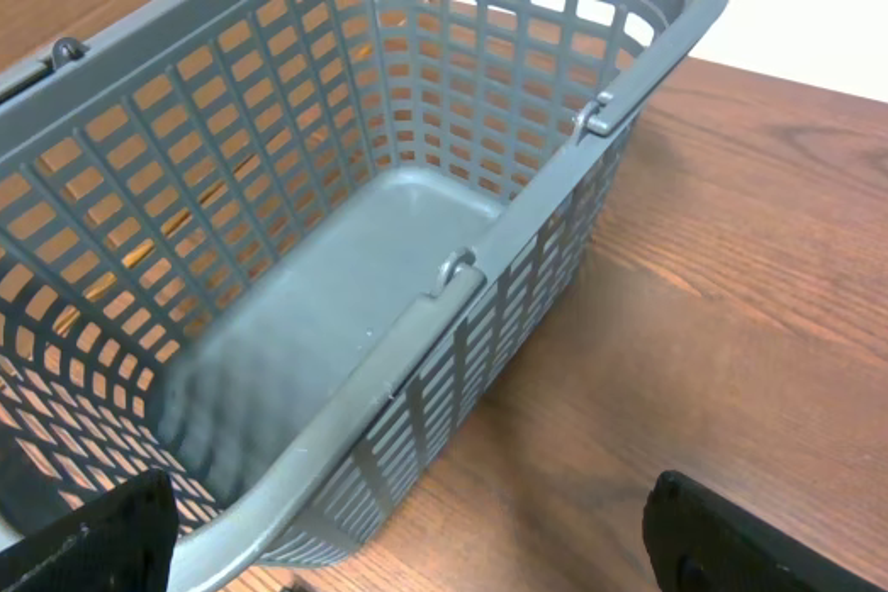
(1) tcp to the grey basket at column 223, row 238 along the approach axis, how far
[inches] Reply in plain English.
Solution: In the pointing direction, the distance still to close between the jaws and the grey basket at column 223, row 238 is 14.4 in.
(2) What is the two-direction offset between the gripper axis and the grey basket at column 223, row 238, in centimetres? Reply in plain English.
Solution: To line the gripper up with the grey basket at column 223, row 238 in its own frame, it should move 15.2 cm to the left and 7.9 cm down.
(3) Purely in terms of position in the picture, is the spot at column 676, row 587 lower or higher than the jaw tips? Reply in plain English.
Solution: In the picture, the spot at column 676, row 587 appears lower than the jaw tips.
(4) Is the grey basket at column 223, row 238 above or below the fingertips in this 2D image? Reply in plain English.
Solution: In the 2D image, the grey basket at column 223, row 238 is above the fingertips.
